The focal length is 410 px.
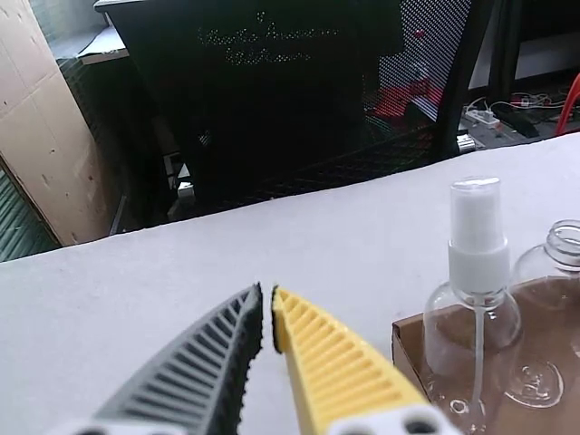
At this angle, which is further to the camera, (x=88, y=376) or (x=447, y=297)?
(x=88, y=376)

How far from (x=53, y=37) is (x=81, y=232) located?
0.595 meters

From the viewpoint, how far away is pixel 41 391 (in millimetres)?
285

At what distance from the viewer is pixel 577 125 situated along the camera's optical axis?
1506mm

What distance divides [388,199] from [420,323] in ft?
0.671

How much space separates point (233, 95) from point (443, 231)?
31.1 cm

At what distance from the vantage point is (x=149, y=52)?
0.459 metres

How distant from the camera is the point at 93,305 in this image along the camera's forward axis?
34.5cm

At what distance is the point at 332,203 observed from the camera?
41.8 cm

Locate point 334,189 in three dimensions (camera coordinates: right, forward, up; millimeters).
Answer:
(48, 436, 31)

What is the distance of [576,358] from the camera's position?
25.0 centimetres

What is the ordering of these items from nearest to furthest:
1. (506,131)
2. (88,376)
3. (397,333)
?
(397,333) < (88,376) < (506,131)

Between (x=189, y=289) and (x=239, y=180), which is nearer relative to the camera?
(x=189, y=289)

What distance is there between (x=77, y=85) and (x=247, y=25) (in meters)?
0.858

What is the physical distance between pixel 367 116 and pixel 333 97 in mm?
63

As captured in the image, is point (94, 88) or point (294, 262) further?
point (94, 88)

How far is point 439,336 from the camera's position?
185mm

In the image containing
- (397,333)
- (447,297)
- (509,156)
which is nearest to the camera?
(447,297)

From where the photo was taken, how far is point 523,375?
242 millimetres

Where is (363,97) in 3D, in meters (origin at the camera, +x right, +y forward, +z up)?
(0.099, 0.551, 0.164)

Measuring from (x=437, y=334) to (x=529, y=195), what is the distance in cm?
26.0

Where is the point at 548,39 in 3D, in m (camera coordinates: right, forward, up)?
(1.077, 1.699, 0.748)

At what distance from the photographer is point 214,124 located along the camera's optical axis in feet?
1.808
